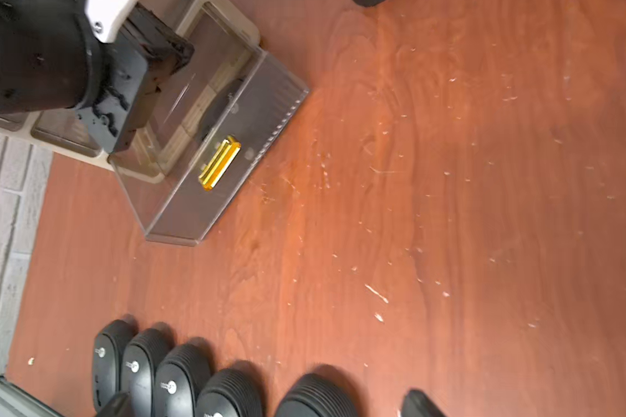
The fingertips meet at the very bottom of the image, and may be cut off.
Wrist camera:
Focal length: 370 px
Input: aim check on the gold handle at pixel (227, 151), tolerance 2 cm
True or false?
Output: False.
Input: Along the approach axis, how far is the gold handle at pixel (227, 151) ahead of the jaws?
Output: Approx. 24.7 cm.
